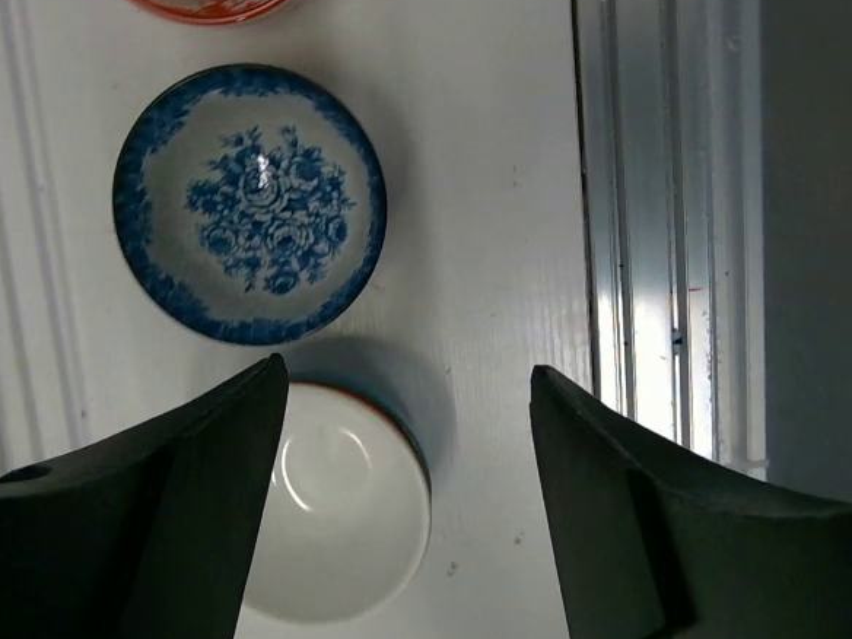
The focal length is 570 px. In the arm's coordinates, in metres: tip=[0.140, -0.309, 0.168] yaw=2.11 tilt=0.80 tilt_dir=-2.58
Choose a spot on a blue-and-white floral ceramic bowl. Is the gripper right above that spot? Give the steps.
Blue-and-white floral ceramic bowl: pixel (251, 194)
Spot straight below the gripper: (430, 317)
Gap right in the picture ≈ -0.089 m
Gap up in the picture ≈ 0.062 m
Picture right, in the arm's axes = (cos(yaw), sin(yaw)) = (cos(2.11), sin(2.11)) = (-0.513, 0.858)
Picture up, in the arm's axes = (-sin(yaw), cos(yaw)) = (-0.858, -0.513)
Move = gap right × picture right + gap up × picture up = -0.089 × (-0.513, 0.858) + 0.062 × (-0.858, -0.513) = (-0.008, -0.108) m
Target = tip + move = (0.140, -0.309) + (-0.008, -0.108) = (0.132, -0.417) m
Length of the move = √((-0.008)² + (-0.108)²) = 0.108 m
Lined up (within 0.02 m)? 0.108 ≥ 0.02, so no
